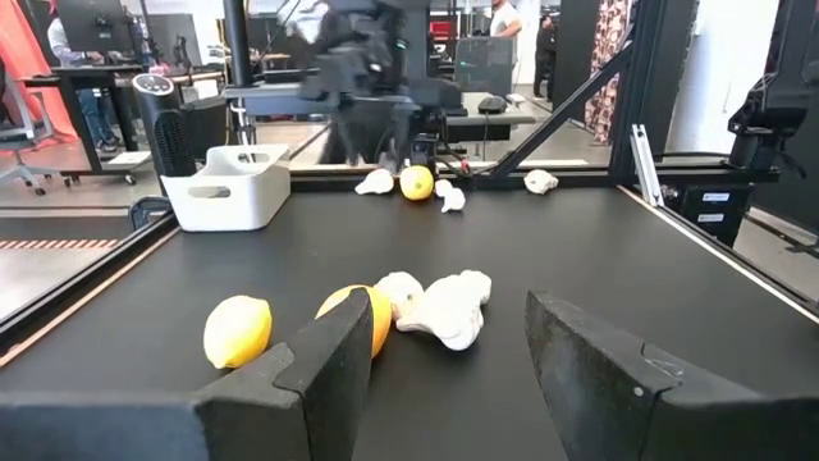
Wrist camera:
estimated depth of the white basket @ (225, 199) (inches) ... 22.9
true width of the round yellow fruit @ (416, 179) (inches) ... 2.2
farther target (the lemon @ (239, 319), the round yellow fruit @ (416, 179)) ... round yellow fruit
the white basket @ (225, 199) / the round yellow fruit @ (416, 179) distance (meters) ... 0.288
